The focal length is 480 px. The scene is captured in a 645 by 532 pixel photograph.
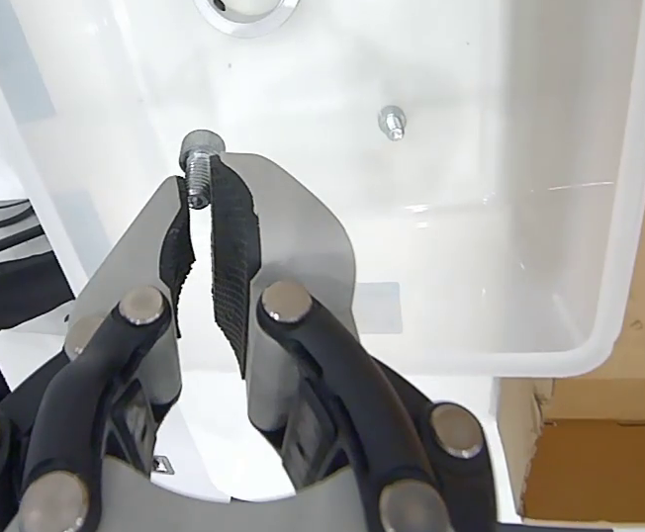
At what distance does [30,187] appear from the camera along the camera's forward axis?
0.154 meters

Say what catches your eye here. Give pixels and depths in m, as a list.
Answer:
- small screw (197, 157): 0.123 m

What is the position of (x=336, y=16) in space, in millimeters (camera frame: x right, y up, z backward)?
(6, 108, -198)

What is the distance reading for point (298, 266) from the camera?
0.100 metres

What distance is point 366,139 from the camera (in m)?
0.236

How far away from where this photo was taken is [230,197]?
116 millimetres

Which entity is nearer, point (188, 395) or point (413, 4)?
point (413, 4)

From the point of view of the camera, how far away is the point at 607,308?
168 mm

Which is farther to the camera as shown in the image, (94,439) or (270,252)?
(270,252)

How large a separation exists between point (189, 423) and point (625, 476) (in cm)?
31.0

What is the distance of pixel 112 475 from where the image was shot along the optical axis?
6.3 cm

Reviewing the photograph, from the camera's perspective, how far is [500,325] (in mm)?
203

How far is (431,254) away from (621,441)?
187 mm

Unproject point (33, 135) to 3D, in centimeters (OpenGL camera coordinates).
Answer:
(-10.3, 4.5, -15.0)

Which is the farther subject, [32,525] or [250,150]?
[250,150]

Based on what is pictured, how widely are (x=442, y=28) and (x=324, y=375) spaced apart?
17.4cm

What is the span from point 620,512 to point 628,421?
0.210ft

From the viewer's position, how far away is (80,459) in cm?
6.3
